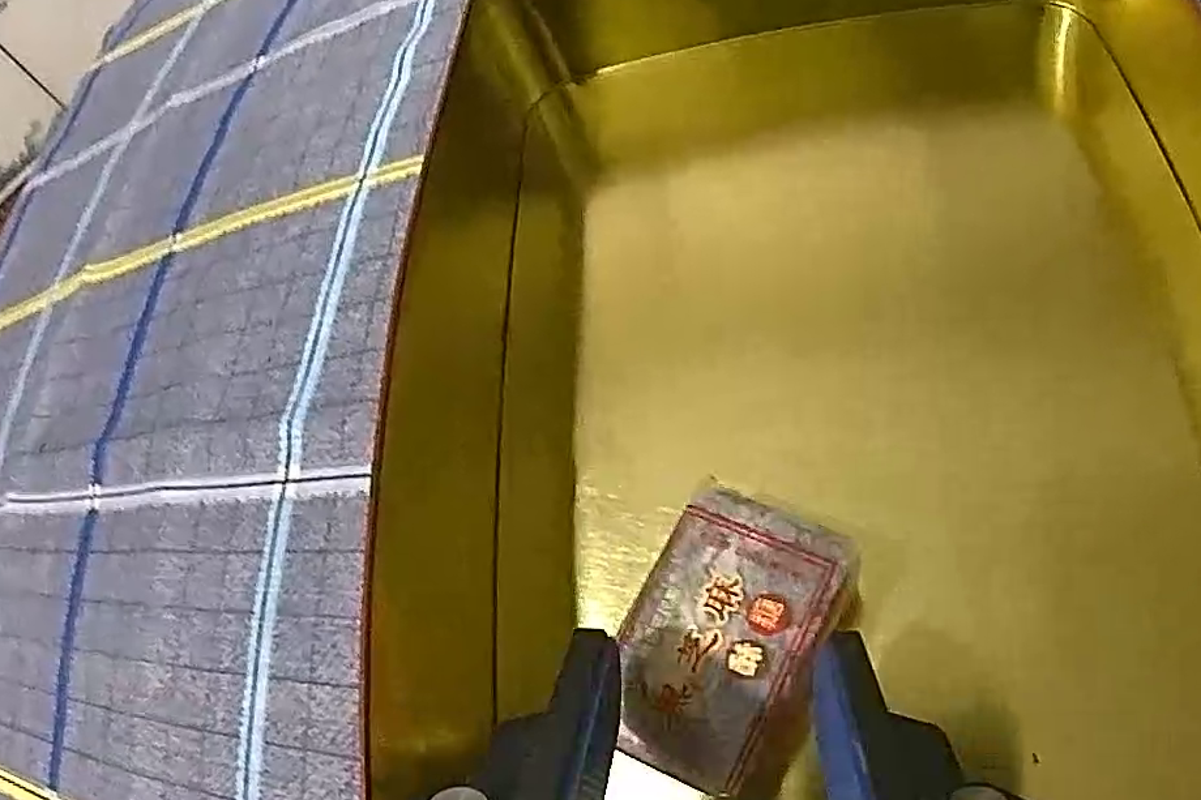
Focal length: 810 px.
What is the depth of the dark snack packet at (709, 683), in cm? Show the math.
Physical span ~ 5.0 cm
Endpoints: (671, 779), (779, 509)
Span in the image = sqrt((779 - 671)**2 + (779 - 509)**2) = 291 px
Distance from the camera = focal length * physical span / span in the image = 810 * 5.0 / 291 = 13.9 cm
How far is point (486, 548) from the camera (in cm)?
16.3
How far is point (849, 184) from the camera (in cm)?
19.5
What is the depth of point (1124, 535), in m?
0.148
